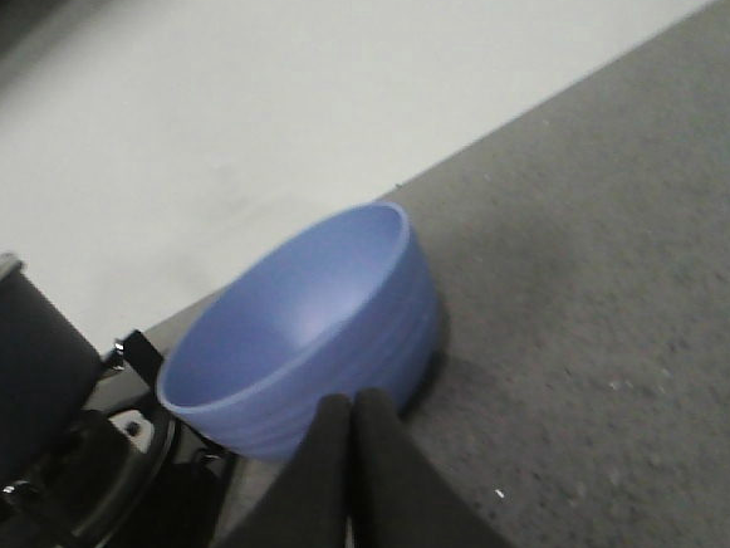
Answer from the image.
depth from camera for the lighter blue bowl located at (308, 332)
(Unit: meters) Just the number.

0.372

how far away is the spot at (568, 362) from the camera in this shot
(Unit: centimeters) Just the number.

26.0

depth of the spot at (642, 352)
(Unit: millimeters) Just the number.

242

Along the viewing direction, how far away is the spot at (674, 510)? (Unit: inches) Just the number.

7.3

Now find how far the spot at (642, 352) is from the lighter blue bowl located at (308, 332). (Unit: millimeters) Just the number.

193

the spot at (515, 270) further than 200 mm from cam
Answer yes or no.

Yes.

